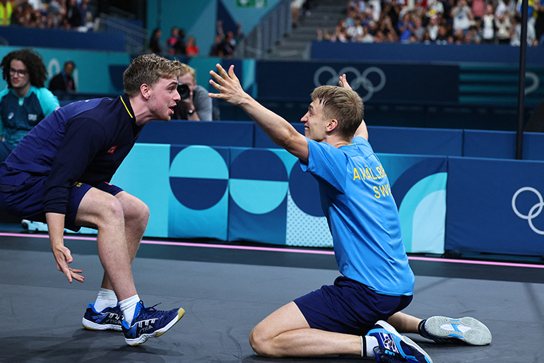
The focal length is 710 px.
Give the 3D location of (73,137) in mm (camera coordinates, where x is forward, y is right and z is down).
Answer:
(3850, -1081, -240)

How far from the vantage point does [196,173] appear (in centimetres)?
746

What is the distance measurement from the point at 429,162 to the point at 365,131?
8.26 feet

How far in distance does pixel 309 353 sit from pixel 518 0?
18.1m

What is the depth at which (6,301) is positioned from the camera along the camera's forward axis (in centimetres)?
504

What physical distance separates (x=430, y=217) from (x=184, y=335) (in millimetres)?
3480

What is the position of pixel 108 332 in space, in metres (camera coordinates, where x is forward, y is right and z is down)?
(4.44, -1.03, 0.95)

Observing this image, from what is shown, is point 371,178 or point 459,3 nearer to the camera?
point 371,178

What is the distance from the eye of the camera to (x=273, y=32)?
72.2 feet

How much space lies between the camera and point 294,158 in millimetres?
7252

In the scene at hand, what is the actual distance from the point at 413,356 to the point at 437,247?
132 inches

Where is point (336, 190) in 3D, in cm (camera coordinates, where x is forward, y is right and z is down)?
(384, 35, 5)

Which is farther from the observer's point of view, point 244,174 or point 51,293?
point 244,174

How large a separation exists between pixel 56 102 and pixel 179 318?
435 cm

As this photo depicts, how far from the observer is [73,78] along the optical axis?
17.1m

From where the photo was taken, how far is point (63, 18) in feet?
69.4

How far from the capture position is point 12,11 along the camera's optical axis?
61.8 feet

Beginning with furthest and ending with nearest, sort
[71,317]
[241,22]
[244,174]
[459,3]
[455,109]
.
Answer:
[241,22] → [459,3] → [455,109] → [244,174] → [71,317]

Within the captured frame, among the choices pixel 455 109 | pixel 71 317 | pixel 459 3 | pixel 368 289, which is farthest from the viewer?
pixel 459 3

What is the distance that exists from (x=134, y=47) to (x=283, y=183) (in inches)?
665

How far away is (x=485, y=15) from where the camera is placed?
19244 millimetres

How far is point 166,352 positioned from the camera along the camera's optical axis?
4095mm

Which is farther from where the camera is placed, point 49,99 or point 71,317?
point 49,99
